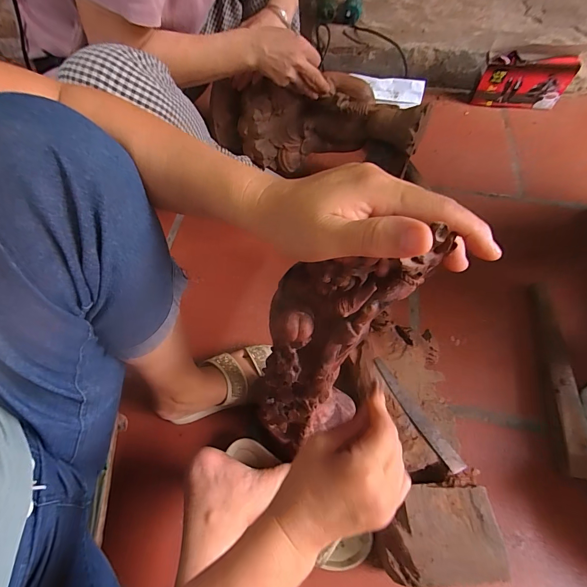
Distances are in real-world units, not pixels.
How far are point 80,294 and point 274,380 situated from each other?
0.20 m

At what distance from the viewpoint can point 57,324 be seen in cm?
23.0

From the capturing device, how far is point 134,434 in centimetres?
52.6

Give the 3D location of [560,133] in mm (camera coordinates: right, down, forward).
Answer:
(657, -394, 908)

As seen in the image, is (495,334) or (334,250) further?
(495,334)

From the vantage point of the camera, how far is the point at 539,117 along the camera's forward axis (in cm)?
94.2

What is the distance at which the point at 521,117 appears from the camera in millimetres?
946

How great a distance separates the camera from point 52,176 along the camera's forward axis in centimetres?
18.8

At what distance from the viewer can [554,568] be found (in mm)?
470

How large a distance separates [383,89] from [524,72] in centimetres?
33.1

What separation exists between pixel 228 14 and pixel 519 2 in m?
1.09

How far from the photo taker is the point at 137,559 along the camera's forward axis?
42.3cm

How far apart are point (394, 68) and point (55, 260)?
1.08 metres

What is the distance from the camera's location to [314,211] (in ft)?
0.64

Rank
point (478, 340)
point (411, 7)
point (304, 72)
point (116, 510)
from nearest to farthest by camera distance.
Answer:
point (116, 510) → point (304, 72) → point (478, 340) → point (411, 7)

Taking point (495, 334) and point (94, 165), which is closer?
point (94, 165)

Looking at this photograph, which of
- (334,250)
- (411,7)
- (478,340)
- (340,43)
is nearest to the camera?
(334,250)

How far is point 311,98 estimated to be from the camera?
639 millimetres

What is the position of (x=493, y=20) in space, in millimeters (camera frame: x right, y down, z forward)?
(623, -857, 1147)

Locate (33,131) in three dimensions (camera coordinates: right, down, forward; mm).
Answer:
(-144, -90, 181)

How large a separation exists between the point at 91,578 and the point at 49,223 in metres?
0.36

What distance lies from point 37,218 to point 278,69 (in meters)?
0.51
